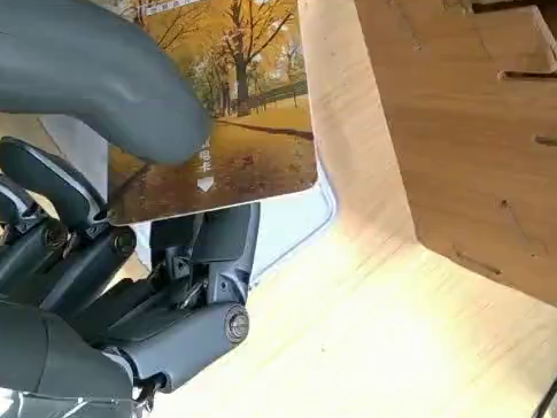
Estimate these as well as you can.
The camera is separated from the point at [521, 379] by 39.0 cm.
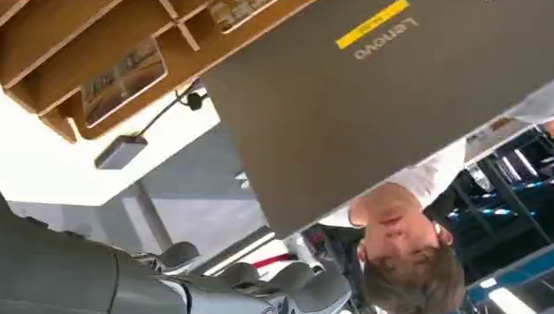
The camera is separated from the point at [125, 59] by 23.0 cm.
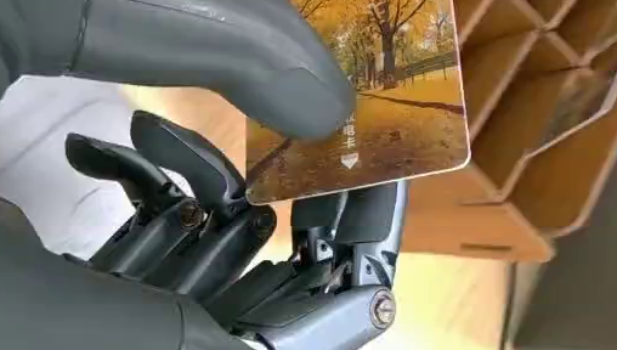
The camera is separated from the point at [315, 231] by 14.3 cm.
